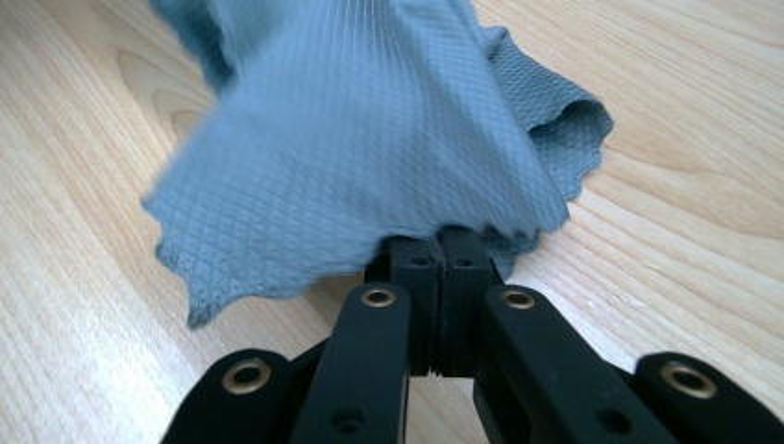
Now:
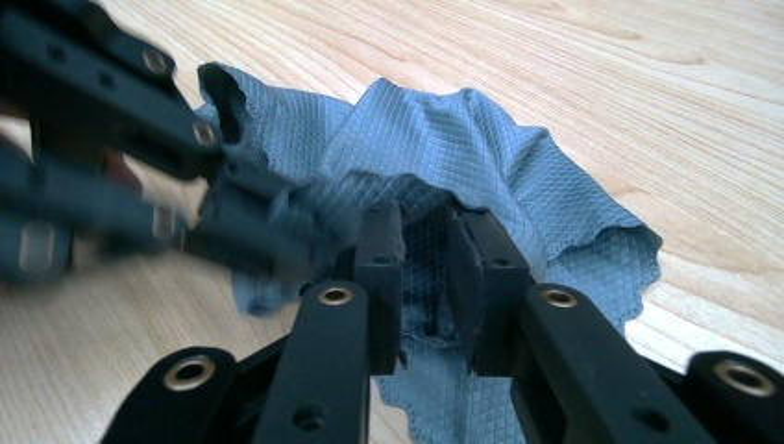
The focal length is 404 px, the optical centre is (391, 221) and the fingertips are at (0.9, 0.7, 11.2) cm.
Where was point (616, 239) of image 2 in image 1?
[573, 117]
